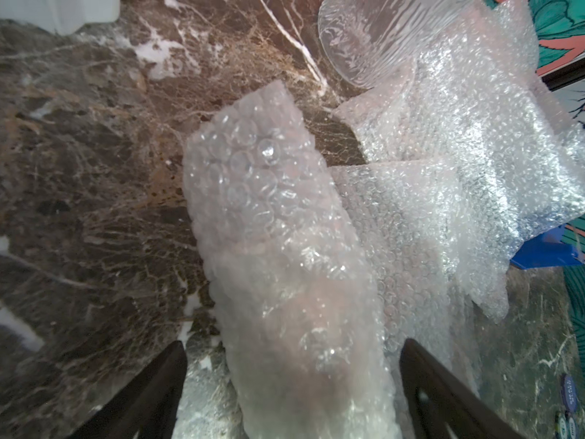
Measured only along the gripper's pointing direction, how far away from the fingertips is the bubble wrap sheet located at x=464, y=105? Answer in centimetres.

24 centimetres.

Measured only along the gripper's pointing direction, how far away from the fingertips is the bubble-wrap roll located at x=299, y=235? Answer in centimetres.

3 centimetres.

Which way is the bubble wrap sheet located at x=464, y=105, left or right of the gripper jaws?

Right.

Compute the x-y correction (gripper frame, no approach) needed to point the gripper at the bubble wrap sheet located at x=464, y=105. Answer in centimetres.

20 centimetres right and 6 centimetres up.

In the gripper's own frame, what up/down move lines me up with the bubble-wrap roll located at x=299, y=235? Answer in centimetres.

3 centimetres up.

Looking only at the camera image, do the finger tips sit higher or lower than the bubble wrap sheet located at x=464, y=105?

Lower.

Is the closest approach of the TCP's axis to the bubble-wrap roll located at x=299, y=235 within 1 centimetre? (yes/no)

No.

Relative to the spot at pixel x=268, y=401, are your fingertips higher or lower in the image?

Higher.

